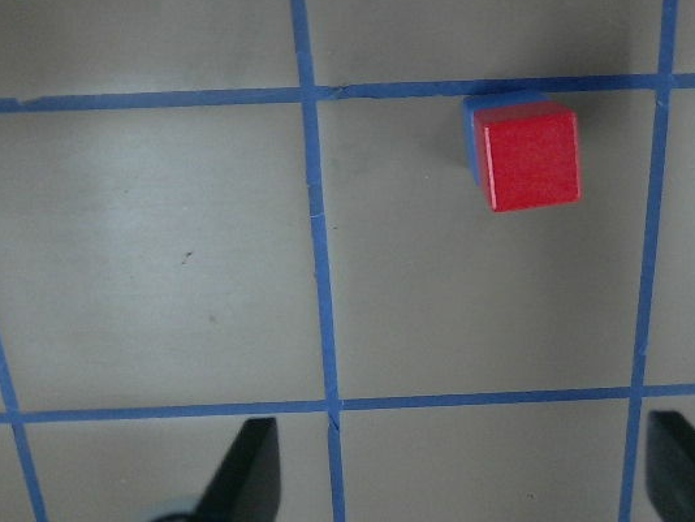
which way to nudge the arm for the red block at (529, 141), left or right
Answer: right
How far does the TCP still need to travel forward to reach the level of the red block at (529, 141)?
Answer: 164 mm
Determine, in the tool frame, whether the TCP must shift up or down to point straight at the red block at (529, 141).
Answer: up
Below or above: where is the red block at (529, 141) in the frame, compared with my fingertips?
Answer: above
